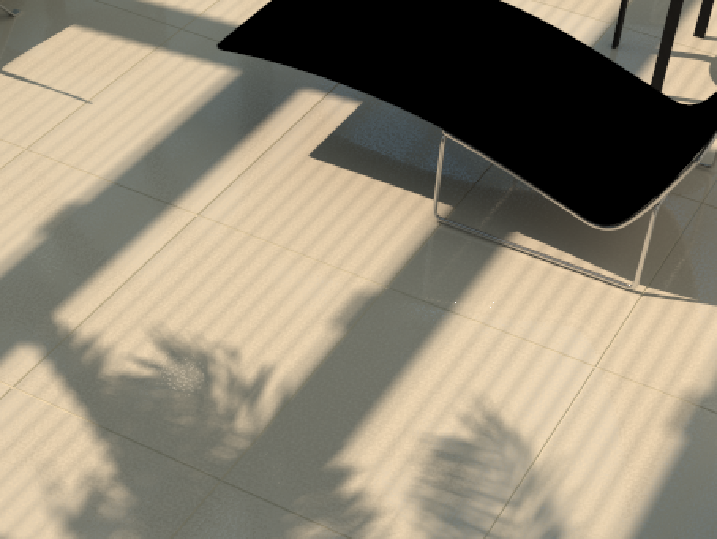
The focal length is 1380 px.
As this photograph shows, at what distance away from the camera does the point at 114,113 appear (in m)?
5.90

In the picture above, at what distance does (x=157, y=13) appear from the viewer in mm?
6566

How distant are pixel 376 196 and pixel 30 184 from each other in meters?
1.35

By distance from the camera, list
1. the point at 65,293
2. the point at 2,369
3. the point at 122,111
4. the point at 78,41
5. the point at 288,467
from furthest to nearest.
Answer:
1. the point at 78,41
2. the point at 122,111
3. the point at 65,293
4. the point at 2,369
5. the point at 288,467

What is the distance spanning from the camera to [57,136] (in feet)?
18.8

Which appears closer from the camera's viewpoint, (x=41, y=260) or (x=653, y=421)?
(x=653, y=421)

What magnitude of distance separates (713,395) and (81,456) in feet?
7.02

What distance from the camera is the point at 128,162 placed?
5.63m

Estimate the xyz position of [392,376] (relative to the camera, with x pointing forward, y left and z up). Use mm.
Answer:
(4718, -116, -368)

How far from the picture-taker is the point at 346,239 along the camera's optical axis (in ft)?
17.4

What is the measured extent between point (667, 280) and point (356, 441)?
1472 millimetres

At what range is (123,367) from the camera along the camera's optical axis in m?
4.68

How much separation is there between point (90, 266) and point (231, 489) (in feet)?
4.03

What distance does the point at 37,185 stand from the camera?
18.0ft

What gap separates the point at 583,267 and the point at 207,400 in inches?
60.9

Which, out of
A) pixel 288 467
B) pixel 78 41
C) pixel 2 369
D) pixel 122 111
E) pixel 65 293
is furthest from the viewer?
pixel 78 41

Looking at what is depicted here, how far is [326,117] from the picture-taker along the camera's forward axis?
596 centimetres

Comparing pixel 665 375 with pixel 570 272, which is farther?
pixel 570 272

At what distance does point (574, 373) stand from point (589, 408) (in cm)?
18

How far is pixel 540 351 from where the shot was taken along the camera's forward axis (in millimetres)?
4864

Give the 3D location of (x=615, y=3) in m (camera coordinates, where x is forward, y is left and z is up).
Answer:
(6.86, -1.21, 1.23)

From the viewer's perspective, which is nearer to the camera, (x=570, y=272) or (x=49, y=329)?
(x=49, y=329)

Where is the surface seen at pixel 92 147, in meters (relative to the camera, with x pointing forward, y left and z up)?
(5.70, 1.08, 0.48)
